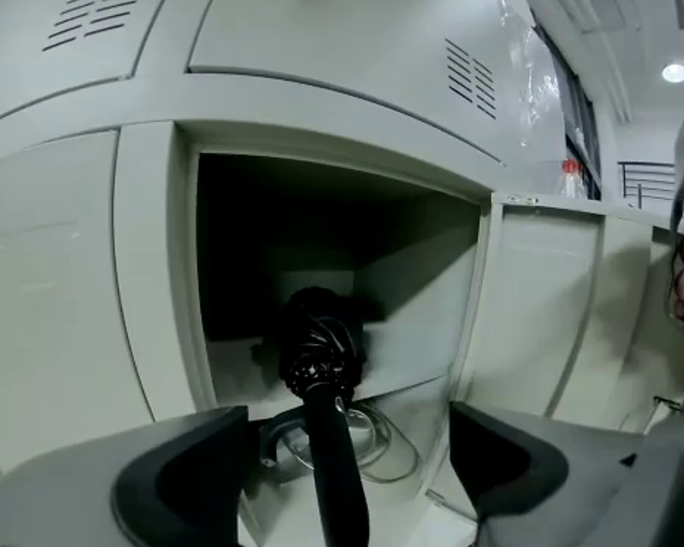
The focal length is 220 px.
Prompt: Need to know the nearer one: pixel column 415, row 118 or the open locker near column 156, row 275.
Response: open locker near column 156, row 275

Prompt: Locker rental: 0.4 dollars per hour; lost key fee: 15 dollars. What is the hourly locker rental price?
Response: 0.4 dollars

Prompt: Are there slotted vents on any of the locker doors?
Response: Yes, on the upper doors.

Prompt: Which one is closer to the lens, the locker door near column 552, row 321 or pixel column 468, row 271, in this image?
Response: locker door near column 552, row 321

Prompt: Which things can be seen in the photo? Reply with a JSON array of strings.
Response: ["open locker compartment", "locker doors", "black folded umbrella", "gripper jaws", "coiled cable", "bottle with a red top", "railing", "ceiling light"]

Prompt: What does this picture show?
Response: A gripper's two jaws are in front of an open, pale metal locker, with a black folded umbrella between them pointing into the compartment.

